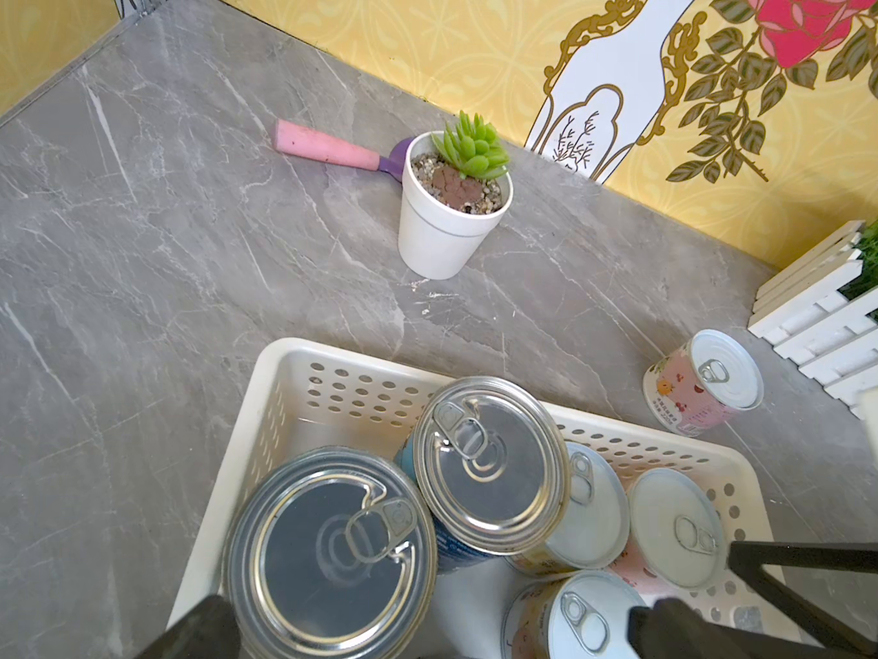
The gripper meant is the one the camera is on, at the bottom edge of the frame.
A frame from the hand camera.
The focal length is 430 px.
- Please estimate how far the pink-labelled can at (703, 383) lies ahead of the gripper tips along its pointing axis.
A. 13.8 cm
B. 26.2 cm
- B
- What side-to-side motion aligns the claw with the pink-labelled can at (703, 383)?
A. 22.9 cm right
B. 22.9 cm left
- A
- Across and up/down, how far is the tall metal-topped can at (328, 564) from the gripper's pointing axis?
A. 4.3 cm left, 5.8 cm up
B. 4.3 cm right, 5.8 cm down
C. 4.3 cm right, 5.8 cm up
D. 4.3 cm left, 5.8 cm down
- D
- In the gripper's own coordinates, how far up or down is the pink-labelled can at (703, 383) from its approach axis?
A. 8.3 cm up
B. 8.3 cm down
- B
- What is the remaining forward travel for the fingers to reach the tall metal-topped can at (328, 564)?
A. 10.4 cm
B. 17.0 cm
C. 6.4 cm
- C
